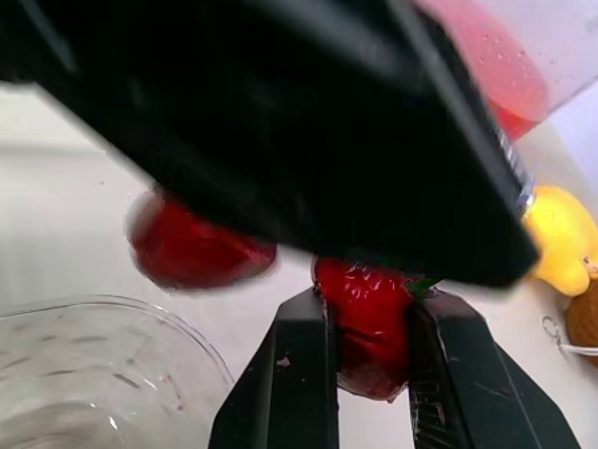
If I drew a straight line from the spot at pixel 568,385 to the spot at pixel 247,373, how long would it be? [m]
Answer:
0.373m
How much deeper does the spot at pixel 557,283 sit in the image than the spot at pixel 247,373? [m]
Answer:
0.319m
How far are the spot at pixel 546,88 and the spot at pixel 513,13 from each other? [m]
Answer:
0.067m
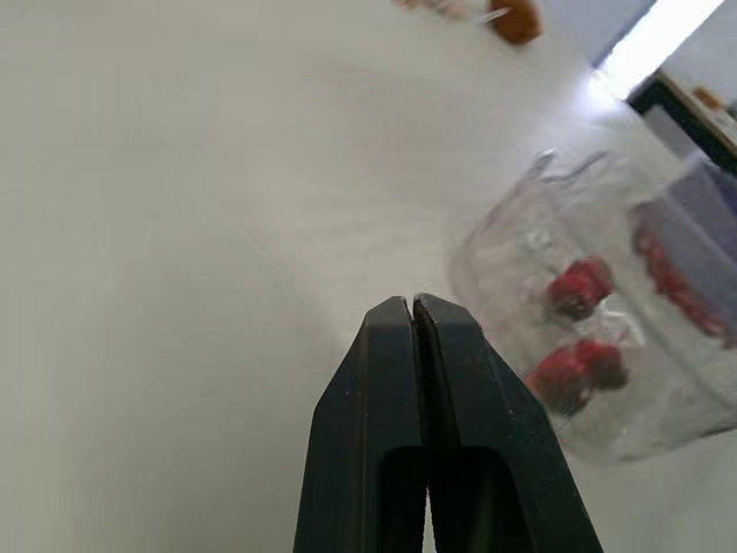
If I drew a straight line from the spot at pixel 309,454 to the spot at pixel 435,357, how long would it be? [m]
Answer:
0.023m
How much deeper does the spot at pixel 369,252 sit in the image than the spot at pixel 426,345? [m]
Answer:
0.149m
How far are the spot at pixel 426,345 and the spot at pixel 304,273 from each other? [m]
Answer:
0.125m
